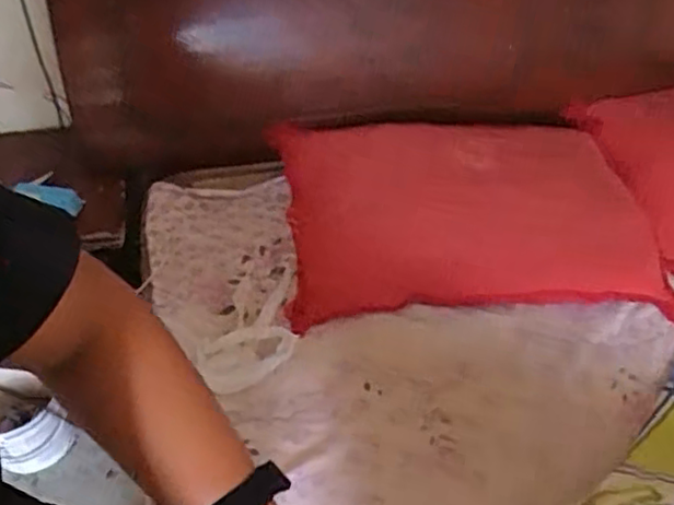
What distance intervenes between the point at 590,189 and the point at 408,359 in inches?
18.87

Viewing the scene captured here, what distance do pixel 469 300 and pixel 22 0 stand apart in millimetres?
904

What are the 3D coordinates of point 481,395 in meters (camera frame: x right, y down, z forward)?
(0.217, 0.214, 1.076)

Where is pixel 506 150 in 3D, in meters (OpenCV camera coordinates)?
(0.297, -0.180, 1.266)

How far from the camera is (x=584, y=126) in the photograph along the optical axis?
1.516 meters

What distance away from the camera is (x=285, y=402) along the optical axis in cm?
105.4

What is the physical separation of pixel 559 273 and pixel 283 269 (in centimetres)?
47.3

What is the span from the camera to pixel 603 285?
1.224m

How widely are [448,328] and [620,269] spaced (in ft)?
1.102

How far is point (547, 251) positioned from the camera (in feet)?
4.106

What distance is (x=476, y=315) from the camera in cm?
115.5

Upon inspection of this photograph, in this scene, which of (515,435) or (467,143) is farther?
(467,143)

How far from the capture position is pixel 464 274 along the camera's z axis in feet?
4.101

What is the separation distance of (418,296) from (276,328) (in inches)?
10.61

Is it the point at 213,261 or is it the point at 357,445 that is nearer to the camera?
the point at 357,445

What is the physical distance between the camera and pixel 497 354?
1.118 metres

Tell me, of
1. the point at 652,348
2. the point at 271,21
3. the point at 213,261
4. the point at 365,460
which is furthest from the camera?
the point at 271,21

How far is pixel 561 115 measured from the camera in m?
1.503

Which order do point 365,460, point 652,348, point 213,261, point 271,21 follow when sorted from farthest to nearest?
point 271,21 > point 213,261 > point 652,348 > point 365,460

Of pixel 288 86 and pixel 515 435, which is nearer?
pixel 515 435

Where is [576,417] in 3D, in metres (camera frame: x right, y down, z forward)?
(0.345, 0.238, 1.042)

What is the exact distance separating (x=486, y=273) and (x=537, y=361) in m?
0.192

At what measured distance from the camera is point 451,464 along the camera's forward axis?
3.288 ft
